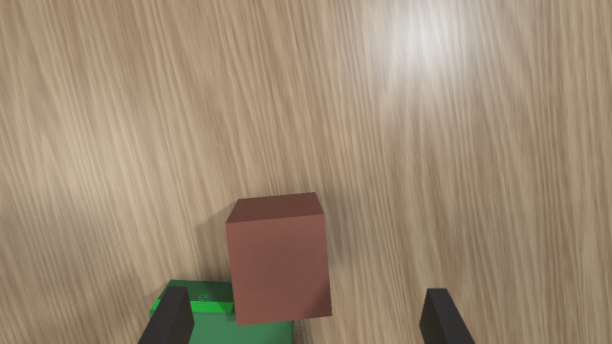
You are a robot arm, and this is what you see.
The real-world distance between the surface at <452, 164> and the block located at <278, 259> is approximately 3.9 inches.
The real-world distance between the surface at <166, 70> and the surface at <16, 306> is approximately 5.3 inches.
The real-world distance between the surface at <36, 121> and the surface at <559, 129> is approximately 9.6 inches.
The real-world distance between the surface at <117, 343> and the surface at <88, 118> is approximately 4.3 inches.
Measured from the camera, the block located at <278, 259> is 5.6 inches away.
